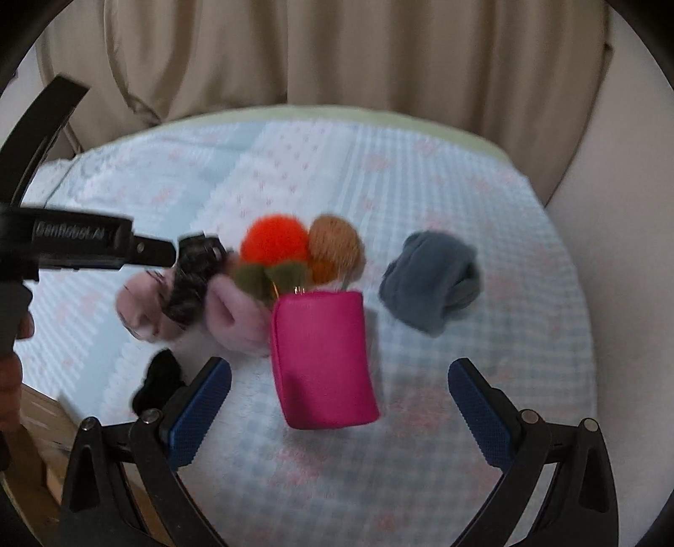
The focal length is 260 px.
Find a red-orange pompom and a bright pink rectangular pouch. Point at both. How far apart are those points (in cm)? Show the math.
Red-orange pompom: pixel (277, 238), depth: about 22.9 cm
Bright pink rectangular pouch: pixel (319, 352), depth: about 17.2 cm
Offset across the image: about 9.8 cm
Depth offset = 22.9 - 17.2 = 5.7 cm
Straight-line distance = sqrt(offset across the image^2 + depth offset^2) = sqrt(9.8^2 + 5.7^2) = 11.3 cm
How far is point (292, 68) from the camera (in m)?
0.49
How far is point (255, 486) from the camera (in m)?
0.17
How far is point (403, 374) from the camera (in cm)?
22.2
